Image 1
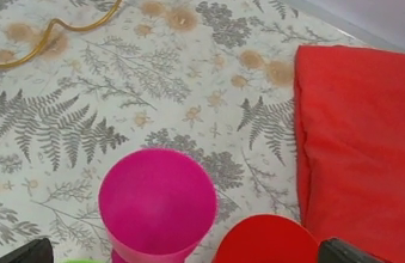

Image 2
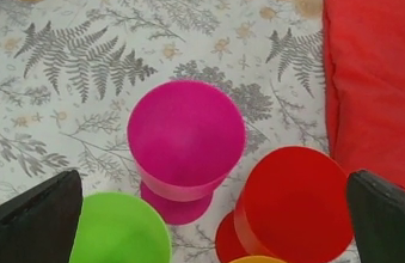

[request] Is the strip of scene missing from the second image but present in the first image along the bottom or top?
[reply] Top.
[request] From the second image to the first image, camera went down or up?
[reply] Up.
